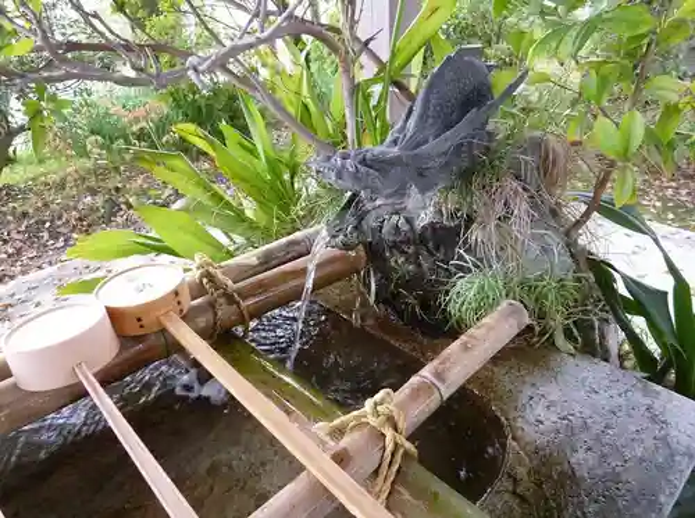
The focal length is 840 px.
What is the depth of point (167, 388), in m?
1.303
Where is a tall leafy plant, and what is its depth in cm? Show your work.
Position in the image: (210, 202)
Edge pixels: (68, 254), (296, 160)
Size in pixels = √((296 - 68)² + (254 - 160)²) = 247 px
True size ≈ 47.5 cm
Distance = focal length × true size / size in pixels = 840 × 47.5 / 247 = 161.5 cm
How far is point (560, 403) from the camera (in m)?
1.166
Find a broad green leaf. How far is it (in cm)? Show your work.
Position in the image: (622, 315)
Edge pixels: (591, 257), (652, 372)
Size in pixels = √((652 - 591)² + (372 - 257)²) = 130 px
True size ≈ 22.0 cm
Distance = focal length × true size / size in pixels = 840 × 22.0 / 130 = 142.2 cm
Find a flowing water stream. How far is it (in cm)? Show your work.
Position in the image: (307, 292)
Edge pixels: (289, 368), (324, 227)
Size in pixels = √((324 - 289)² + (368 - 227)²) = 145 px
True size ≈ 24.0 cm
Distance = focal length × true size / size in pixels = 840 × 24.0 / 145 = 139.0 cm
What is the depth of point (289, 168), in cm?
165.1
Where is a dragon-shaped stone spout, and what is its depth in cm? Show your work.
Position in the image: (414, 150)
Edge pixels: (331, 231), (526, 72)
Size in pixels = √((526 - 331)² + (231 - 72)²) = 252 px
True size ≈ 35.9 cm
Distance = focal length × true size / size in pixels = 840 × 35.9 / 252 = 119.7 cm
